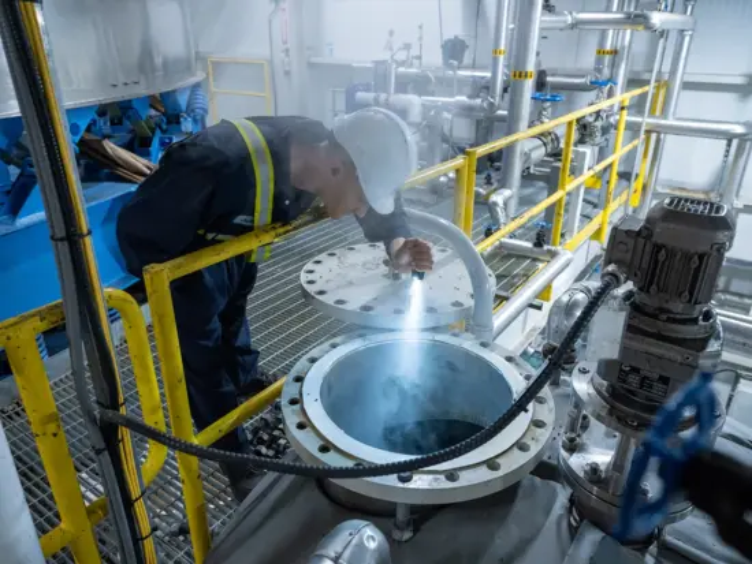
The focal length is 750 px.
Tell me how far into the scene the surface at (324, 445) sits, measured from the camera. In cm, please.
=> 175.9
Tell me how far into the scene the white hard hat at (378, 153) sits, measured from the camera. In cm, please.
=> 216.3
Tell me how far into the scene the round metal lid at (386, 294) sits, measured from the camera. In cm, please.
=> 239.2
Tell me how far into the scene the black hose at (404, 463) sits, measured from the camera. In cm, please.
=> 159.4
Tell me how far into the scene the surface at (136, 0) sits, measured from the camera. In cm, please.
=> 322.6
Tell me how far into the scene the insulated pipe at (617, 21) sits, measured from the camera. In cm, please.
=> 445.5
